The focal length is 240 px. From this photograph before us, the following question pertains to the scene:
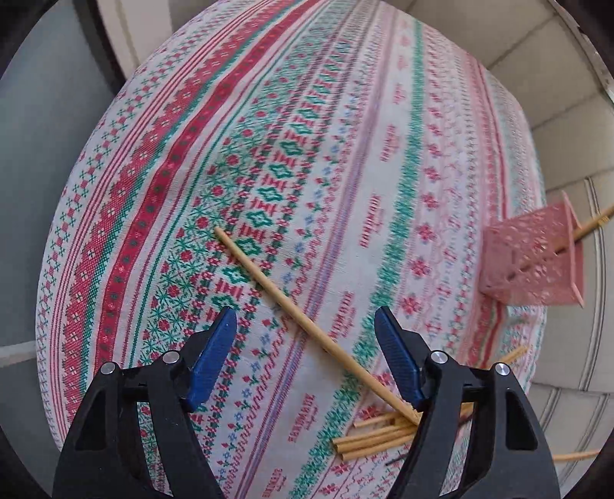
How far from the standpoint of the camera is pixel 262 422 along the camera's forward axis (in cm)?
11.4

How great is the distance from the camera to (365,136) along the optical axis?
15.6 centimetres

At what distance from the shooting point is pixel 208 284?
0.120 meters

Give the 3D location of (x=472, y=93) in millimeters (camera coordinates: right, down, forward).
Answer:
(233, -221, 214)

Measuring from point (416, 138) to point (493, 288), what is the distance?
5.73 inches

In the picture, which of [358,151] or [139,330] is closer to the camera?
[139,330]

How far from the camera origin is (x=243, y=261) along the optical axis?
0.409ft

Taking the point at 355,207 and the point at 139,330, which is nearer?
the point at 139,330

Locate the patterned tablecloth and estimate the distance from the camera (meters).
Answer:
(269, 154), 0.137 meters

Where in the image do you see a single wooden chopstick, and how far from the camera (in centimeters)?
[307,319], 12.6 centimeters

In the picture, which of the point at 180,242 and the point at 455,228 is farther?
the point at 455,228

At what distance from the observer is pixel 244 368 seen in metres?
0.118

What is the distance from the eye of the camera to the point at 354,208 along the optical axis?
0.147 meters

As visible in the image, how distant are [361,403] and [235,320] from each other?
0.100 meters

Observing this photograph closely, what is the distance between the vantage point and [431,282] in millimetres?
154

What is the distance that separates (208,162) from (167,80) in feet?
0.304

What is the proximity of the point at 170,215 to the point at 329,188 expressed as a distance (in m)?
0.097

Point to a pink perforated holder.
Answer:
(533, 261)

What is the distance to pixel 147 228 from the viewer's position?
0.372 feet

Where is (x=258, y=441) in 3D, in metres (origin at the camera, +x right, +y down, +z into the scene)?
(-0.031, 0.120, 0.111)
